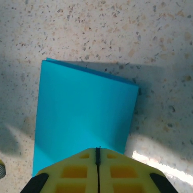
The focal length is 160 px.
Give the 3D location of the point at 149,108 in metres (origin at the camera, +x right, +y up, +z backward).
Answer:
(0.034, -0.008, -0.102)

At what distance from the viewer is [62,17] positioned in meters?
0.127

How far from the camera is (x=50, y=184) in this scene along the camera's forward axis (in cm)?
5.6

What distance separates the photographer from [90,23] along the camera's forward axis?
11.5 centimetres

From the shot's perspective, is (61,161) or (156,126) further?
(156,126)

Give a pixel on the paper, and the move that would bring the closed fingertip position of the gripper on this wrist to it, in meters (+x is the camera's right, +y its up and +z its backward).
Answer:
(83, 112), offset (-0.011, 0.024, -0.024)

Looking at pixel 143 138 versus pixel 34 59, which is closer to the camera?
pixel 143 138

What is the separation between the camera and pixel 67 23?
0.125 m

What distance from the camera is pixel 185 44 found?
8.7cm

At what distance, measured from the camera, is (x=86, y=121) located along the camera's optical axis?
11.7 centimetres

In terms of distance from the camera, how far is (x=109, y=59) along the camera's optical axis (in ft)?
0.365

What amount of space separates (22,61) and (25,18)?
41 millimetres

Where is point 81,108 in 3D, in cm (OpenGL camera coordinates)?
(-1.1, -0.9, -11.7)

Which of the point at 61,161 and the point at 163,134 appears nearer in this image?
the point at 61,161

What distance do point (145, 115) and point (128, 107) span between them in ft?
0.046

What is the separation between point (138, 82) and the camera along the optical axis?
0.103 metres
